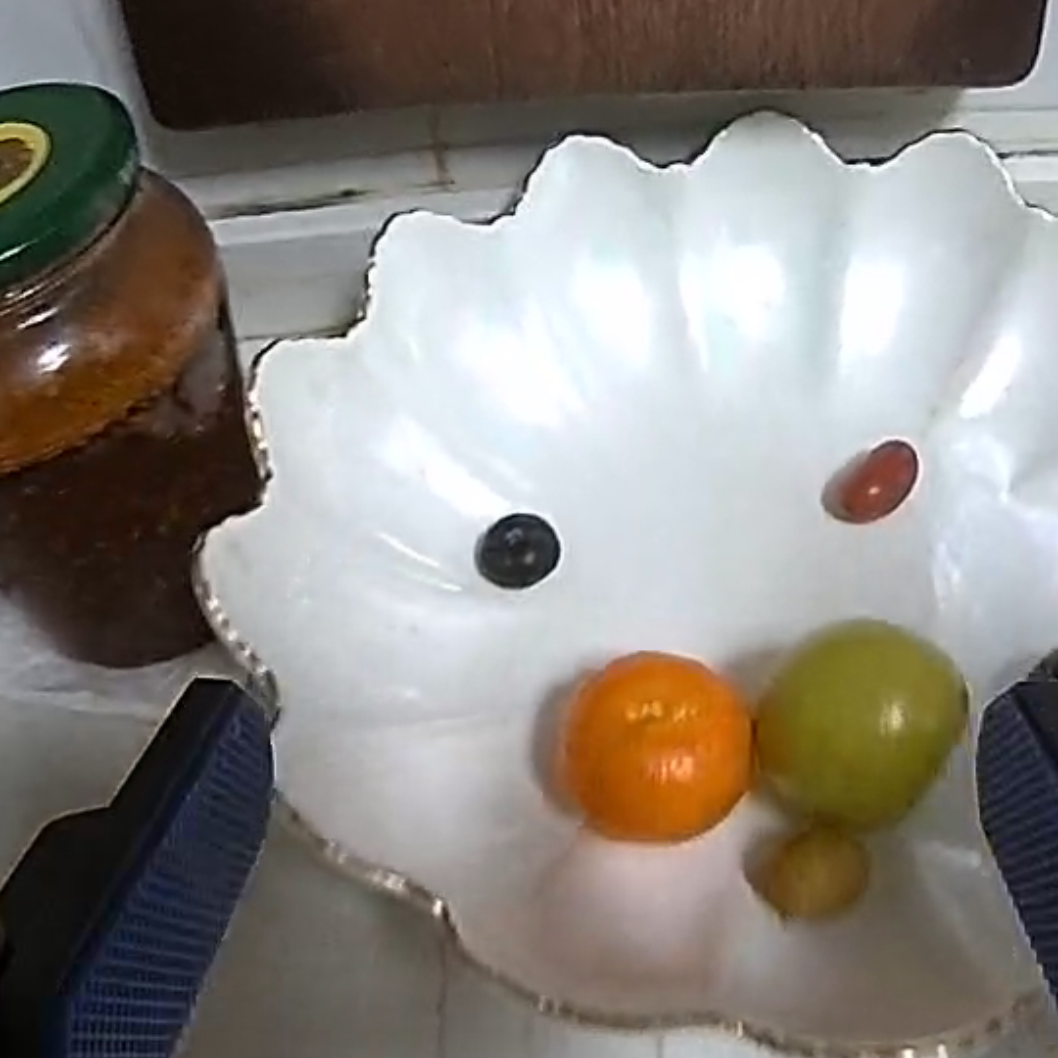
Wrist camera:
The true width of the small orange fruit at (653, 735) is 4.2 centimetres.
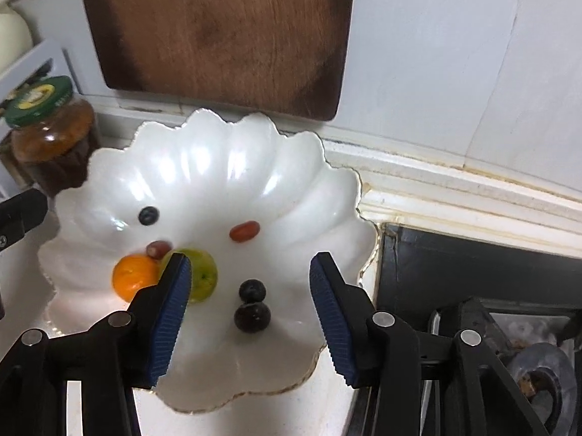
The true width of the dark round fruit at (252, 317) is 2.9 centimetres.
